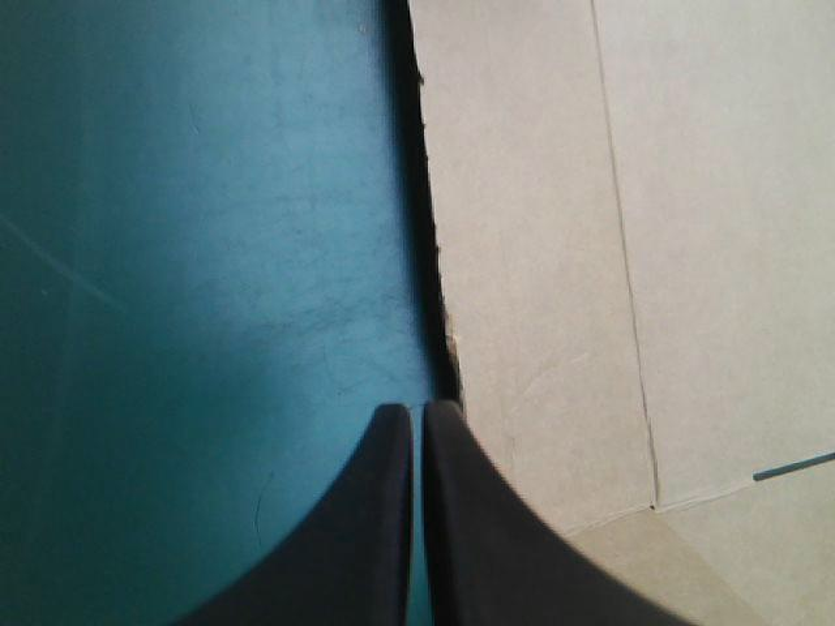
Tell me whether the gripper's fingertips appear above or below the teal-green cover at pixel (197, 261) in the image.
Below
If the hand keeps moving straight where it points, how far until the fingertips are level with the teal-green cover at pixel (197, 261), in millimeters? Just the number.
115
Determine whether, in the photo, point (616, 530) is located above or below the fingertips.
Below
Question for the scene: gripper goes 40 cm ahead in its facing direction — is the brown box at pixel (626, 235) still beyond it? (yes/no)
No
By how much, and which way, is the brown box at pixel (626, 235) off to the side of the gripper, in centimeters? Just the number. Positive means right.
9.7
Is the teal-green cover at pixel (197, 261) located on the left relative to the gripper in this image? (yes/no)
Yes
